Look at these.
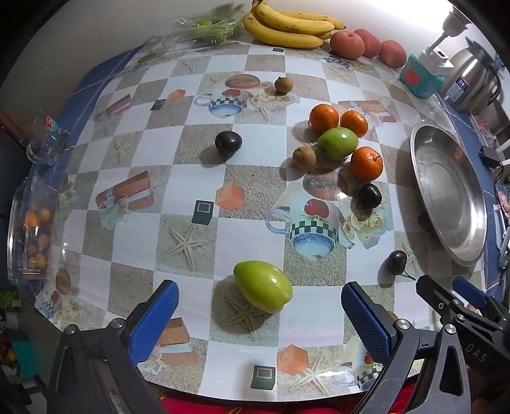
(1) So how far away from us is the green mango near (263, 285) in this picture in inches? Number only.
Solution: 5.8
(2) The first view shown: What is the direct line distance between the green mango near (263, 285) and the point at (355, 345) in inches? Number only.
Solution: 4.9
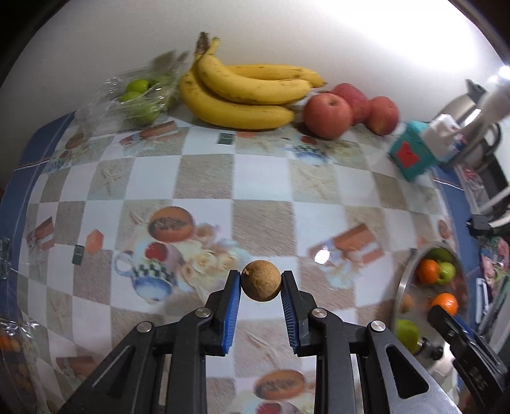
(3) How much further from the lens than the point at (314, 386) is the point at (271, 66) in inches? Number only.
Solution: 2.9
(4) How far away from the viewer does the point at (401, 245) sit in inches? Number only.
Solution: 8.5
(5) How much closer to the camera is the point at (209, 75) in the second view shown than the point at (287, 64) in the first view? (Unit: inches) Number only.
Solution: 2.1
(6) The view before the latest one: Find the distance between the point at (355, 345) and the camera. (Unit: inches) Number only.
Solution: 6.1
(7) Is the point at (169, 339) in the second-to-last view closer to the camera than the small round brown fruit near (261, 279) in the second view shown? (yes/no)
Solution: No.
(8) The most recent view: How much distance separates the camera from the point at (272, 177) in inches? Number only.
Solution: 8.9
